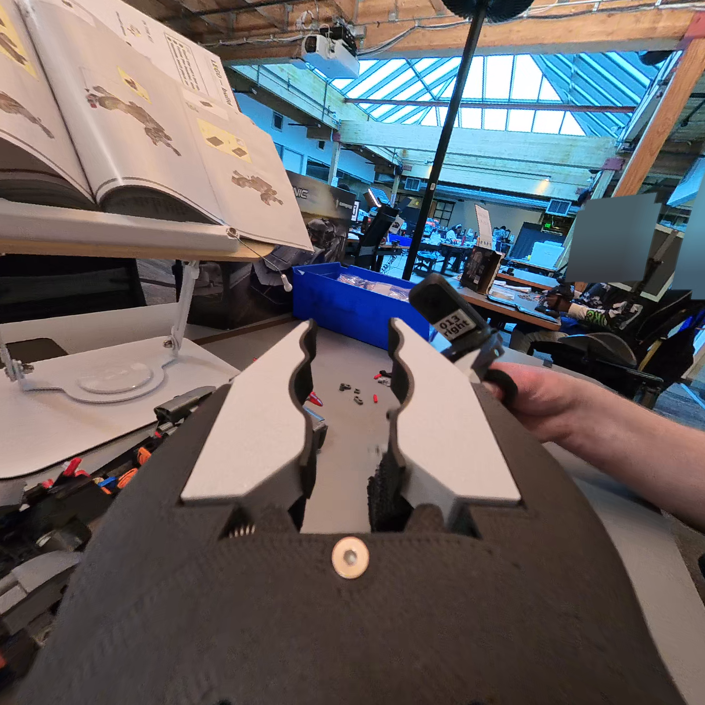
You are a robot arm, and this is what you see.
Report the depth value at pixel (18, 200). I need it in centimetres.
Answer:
The depth is 19.6 centimetres.
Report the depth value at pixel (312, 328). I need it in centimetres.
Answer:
The depth is 12.4 centimetres.
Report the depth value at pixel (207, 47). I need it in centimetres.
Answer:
The depth is 491.4 centimetres.
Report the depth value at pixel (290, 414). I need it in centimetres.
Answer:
The depth is 8.2 centimetres.
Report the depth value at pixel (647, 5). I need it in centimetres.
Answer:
The depth is 249.4 centimetres.
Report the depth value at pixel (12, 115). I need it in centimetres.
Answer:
The depth is 17.5 centimetres.
